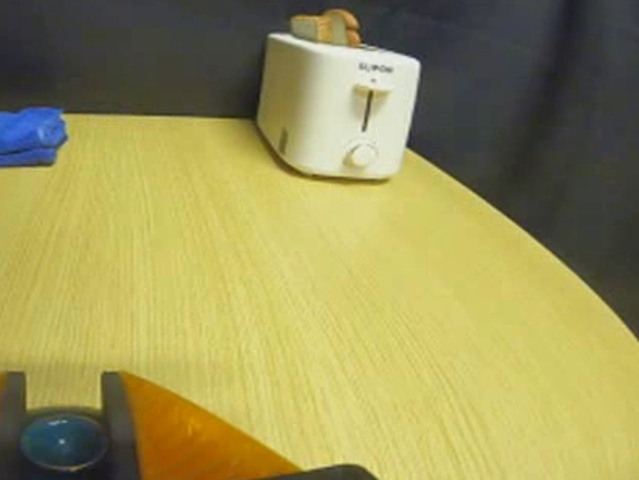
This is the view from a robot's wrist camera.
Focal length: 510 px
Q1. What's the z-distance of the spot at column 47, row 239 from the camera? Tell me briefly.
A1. Maybe 0.340m.

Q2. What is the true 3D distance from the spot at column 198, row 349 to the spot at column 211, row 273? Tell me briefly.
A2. About 0.088m.

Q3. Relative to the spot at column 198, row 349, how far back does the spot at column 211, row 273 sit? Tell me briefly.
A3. Roughly 0.076m farther from the camera.

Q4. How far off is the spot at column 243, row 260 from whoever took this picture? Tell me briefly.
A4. Looks like 0.374m.

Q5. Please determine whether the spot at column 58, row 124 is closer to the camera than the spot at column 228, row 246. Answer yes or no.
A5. no

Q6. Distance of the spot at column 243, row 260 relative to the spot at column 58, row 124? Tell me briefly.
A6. Just about 0.336m.

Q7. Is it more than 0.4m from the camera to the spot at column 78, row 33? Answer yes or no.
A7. yes

